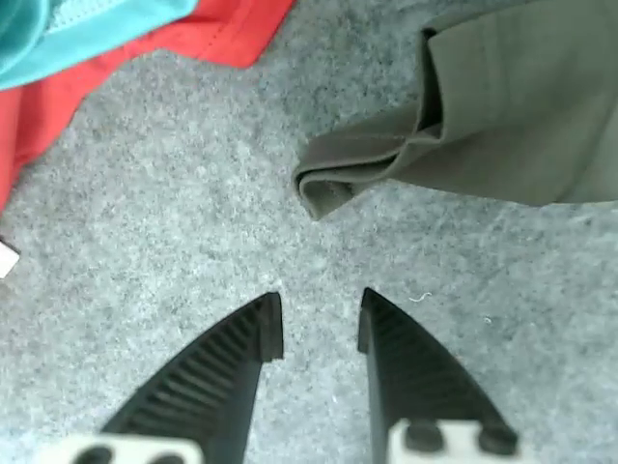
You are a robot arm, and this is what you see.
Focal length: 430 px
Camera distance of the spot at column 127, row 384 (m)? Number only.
0.208
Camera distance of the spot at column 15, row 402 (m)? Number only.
0.211
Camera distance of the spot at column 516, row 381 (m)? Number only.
0.207
